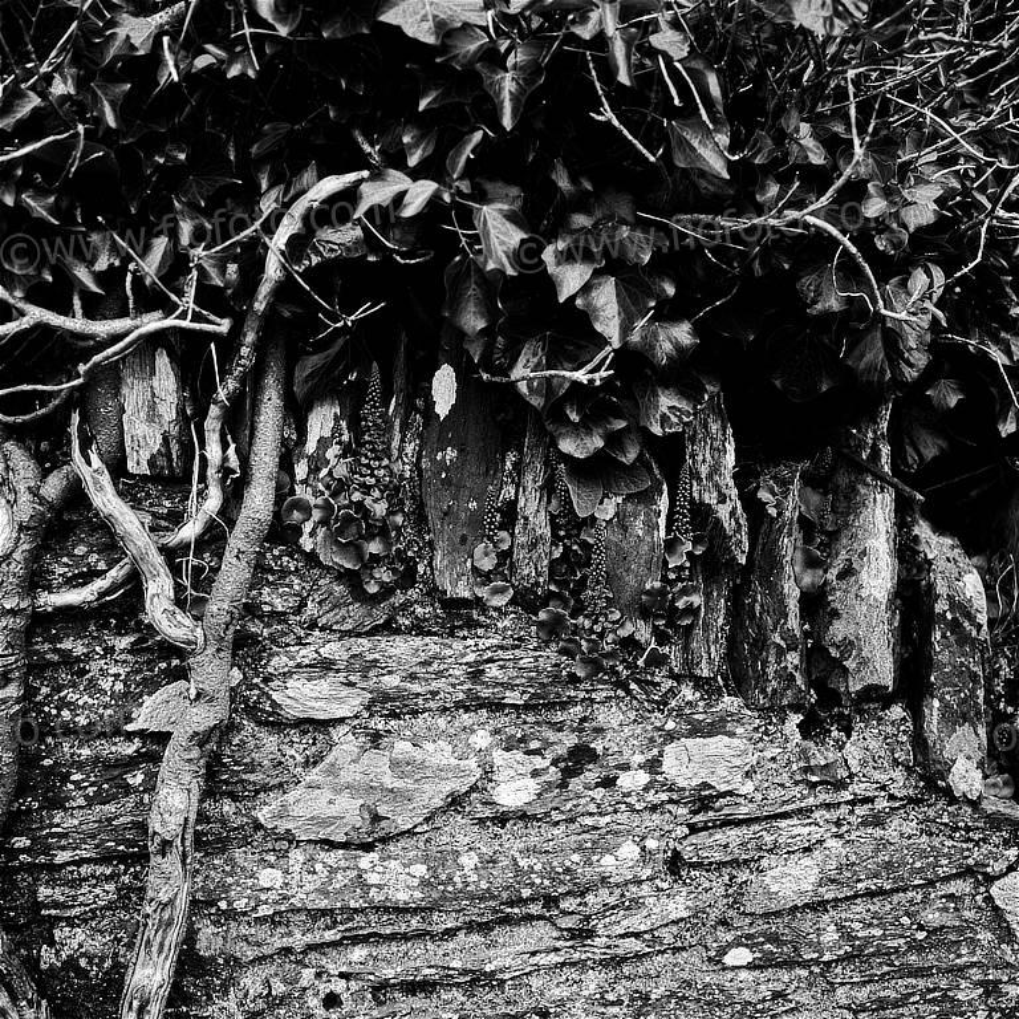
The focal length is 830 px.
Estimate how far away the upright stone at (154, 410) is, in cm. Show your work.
Edge pixels: (148, 342), (159, 478)
Actual size ≈ 39.2 cm
Size in the image = √((159 − 148)² + (478 − 342)²) = 136 px
Distance from the camera = focal length × actual size / size in the image = 830 × 39.2 / 136 = 239.2 cm
